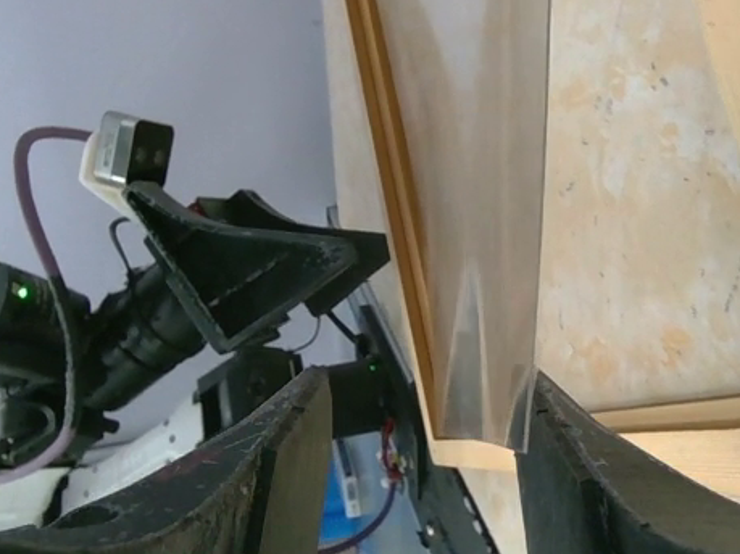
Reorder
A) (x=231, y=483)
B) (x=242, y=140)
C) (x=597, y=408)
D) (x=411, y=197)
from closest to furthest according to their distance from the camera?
(x=231, y=483), (x=597, y=408), (x=411, y=197), (x=242, y=140)

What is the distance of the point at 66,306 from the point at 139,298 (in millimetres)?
38

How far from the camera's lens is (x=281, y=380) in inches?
22.16

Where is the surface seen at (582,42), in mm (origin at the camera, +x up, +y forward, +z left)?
(73, 212, -67)

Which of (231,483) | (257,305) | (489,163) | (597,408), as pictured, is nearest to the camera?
(231,483)

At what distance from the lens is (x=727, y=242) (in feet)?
0.52

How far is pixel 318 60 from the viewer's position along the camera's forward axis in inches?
29.87

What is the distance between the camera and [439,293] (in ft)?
1.33

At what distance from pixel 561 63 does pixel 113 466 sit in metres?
0.52

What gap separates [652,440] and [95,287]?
750 mm

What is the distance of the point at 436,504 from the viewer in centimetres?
49.3

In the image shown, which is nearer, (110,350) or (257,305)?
(257,305)

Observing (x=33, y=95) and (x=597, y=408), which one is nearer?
(x=597, y=408)

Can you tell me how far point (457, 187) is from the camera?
0.36 metres

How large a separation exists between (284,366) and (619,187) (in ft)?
1.31

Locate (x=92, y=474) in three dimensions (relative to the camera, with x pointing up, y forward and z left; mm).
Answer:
(-165, 605, 230)

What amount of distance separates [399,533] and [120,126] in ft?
1.49

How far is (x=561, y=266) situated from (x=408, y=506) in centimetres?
41.3

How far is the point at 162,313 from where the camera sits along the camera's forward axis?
42.0 cm

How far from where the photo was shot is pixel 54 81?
2.365 ft

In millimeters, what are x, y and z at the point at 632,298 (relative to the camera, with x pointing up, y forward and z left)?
(-7, 205, -80)

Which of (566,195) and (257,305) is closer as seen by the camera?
(566,195)

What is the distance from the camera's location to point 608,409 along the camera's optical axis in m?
0.23
